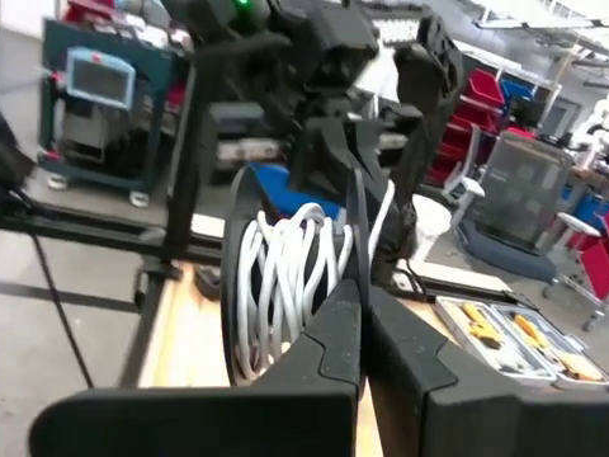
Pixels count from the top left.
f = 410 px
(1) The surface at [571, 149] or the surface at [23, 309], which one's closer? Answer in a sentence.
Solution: Checking the surface at [23, 309] against the surface at [571, 149], the one with less depth is the surface at [23, 309].
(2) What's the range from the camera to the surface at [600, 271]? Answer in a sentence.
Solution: The camera depth at the surface at [600, 271] is 286 centimetres.
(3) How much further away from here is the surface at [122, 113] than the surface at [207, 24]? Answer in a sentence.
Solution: The front-to-back separation from the surface at [207, 24] back to the surface at [122, 113] is 219 centimetres.
